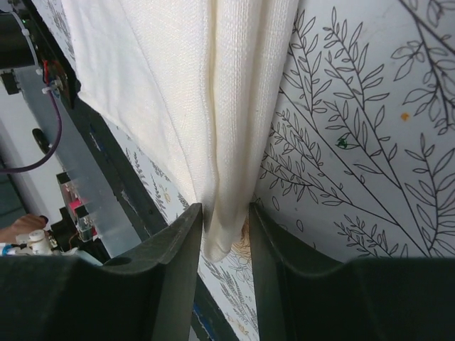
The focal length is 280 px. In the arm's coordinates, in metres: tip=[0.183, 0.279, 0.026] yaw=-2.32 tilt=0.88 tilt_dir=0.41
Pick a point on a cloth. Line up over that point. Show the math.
Cloth: at (183, 72)
Spot straight below the gripper: (225, 209)
Error right in the image ≈ -0.035 m
Error up in the image ≈ 0.064 m
Image right, in the arm's axes = (cos(yaw), sin(yaw)) = (cos(-2.32), sin(-2.32)) = (-0.681, -0.732)
Image up, in the arm's axes = (-sin(yaw), cos(yaw)) = (0.732, -0.681)
Move = error right × image right + error up × image up = -0.035 × (-0.681, -0.732) + 0.064 × (0.732, -0.681) = (0.071, -0.018) m
Goal = tip + move = (0.183, 0.279) + (0.071, -0.018) = (0.254, 0.261) m
Distance to move = √(0.071² + (-0.018)²) = 0.073 m
Lined up before the move (within 0.02 m)? 0.073 ≥ 0.02, so no
